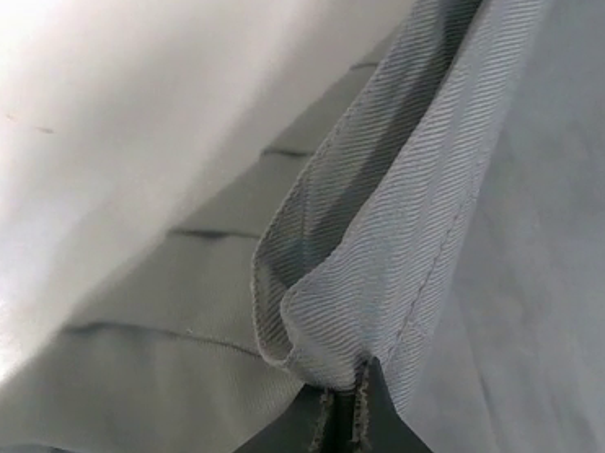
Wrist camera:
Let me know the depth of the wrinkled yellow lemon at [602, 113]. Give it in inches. I can't answer that: there isn't a wrinkled yellow lemon in the photo.
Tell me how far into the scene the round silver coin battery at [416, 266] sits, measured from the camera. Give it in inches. I don't see any round silver coin battery in this image.
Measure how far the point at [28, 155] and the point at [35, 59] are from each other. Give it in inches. Roughly 1.4 in.
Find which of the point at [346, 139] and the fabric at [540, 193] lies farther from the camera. The fabric at [540, 193] is further away.
